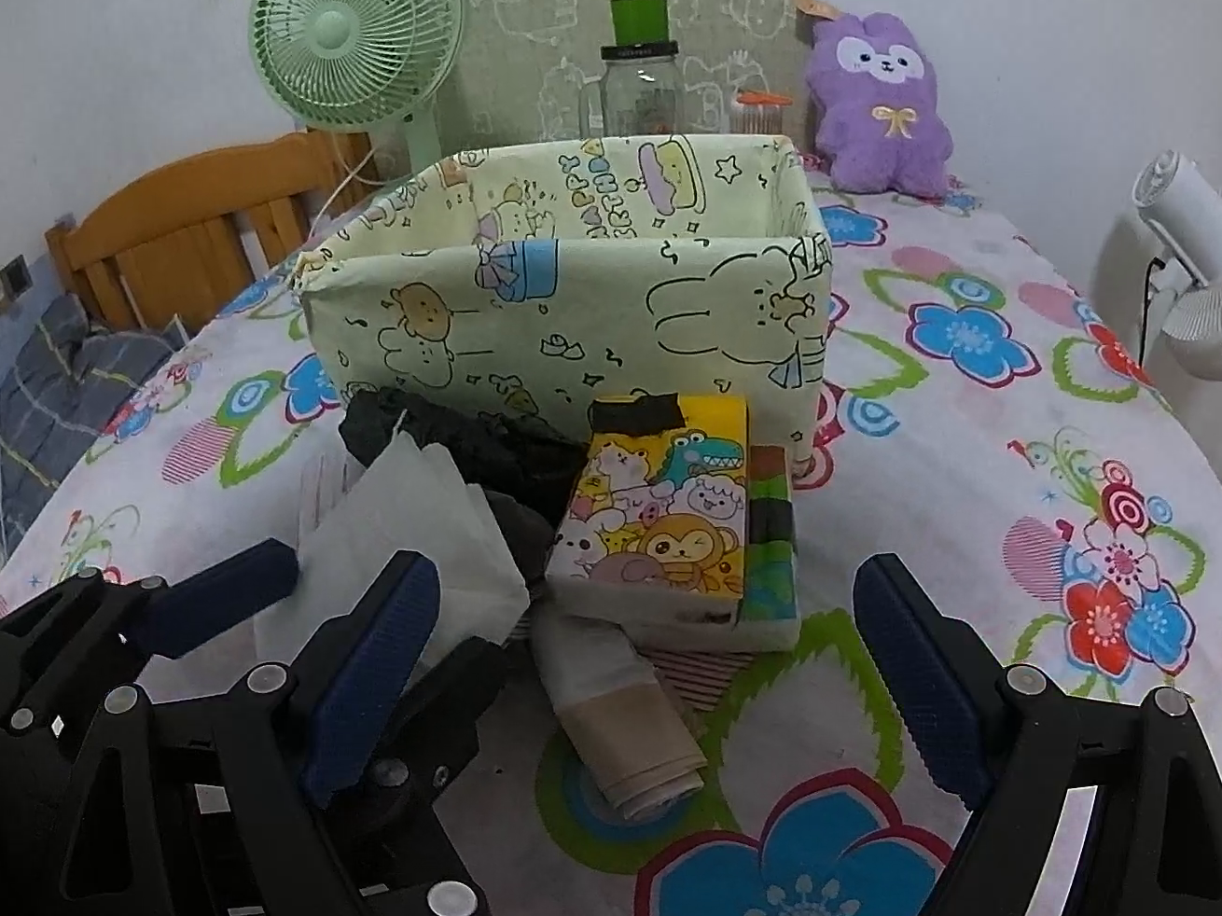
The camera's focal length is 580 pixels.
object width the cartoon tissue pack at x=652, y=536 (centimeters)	4.8
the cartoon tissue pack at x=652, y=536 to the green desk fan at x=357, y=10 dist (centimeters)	47.0
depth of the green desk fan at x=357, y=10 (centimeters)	34.4
